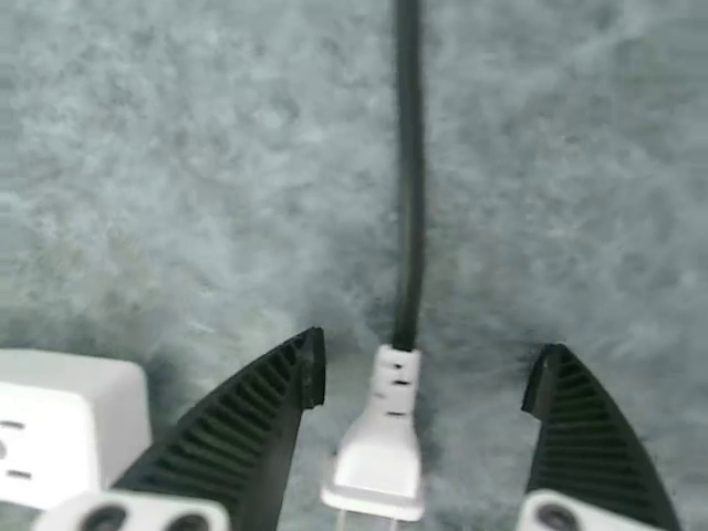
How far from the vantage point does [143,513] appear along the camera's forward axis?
0.070 metres

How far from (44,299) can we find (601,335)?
0.134 m

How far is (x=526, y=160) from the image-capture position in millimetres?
111

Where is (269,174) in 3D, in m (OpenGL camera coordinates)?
(-0.022, 0.021, -0.116)

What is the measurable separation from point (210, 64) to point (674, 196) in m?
0.107

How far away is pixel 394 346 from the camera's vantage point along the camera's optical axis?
0.380 ft

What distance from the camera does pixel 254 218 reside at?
0.117 m

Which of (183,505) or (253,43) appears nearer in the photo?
(183,505)

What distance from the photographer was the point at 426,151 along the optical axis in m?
0.112

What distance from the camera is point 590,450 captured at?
0.086m

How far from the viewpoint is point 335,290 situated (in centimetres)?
11.8

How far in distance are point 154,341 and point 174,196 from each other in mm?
36

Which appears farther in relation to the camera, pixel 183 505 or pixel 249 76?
pixel 249 76

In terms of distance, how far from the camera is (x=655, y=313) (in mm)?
114

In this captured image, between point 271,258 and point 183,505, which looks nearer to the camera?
point 183,505

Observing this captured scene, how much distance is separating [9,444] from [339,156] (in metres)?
0.095

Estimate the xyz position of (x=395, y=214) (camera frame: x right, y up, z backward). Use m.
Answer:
(0.007, 0.012, -0.115)

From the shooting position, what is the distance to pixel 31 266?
0.404ft

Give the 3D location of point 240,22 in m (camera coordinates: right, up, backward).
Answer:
(-0.028, 0.054, -0.111)

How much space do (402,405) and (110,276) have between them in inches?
3.02

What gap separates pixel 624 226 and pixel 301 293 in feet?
0.246
